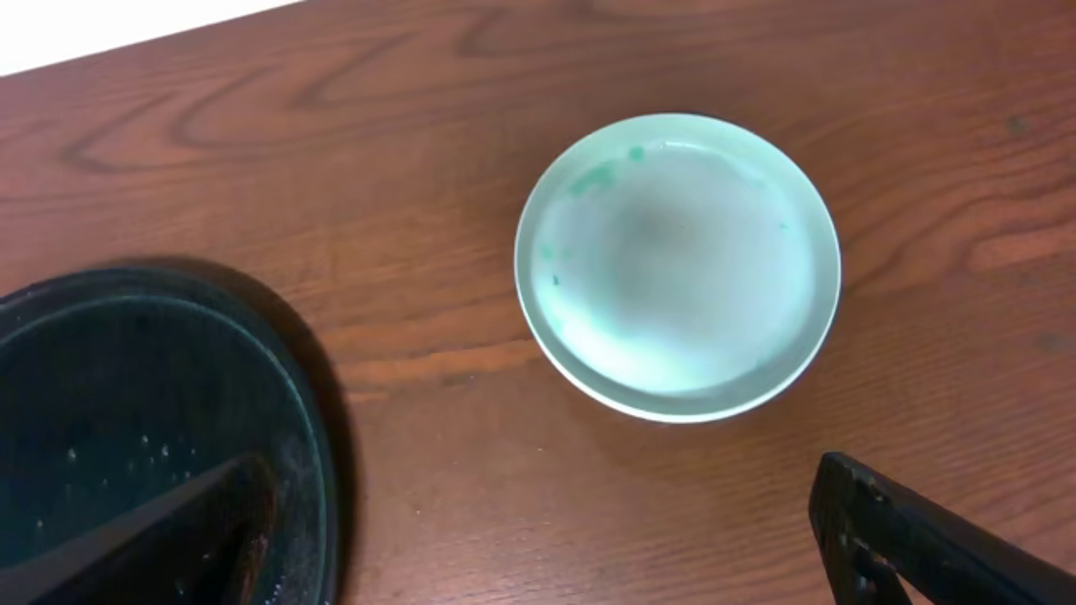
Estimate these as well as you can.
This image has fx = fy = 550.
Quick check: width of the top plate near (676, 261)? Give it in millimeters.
189 millimeters
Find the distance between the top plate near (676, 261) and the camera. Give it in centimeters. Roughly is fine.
34 centimeters
